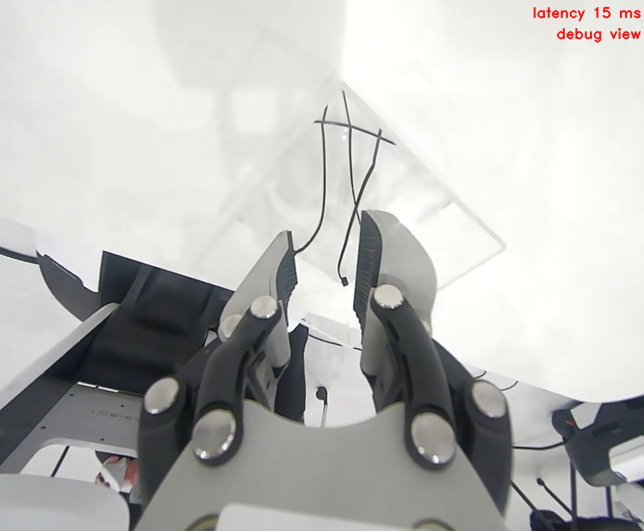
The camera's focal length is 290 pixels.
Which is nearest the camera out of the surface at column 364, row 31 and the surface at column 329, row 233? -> the surface at column 364, row 31
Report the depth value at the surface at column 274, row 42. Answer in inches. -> roughly 4.1 inches
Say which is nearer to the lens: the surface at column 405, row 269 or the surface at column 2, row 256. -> the surface at column 405, row 269
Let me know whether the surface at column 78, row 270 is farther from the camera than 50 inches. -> no
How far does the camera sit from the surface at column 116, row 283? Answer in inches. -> roughly 24.2 inches
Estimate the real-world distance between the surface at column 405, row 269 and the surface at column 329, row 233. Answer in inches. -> roughly 3.1 inches
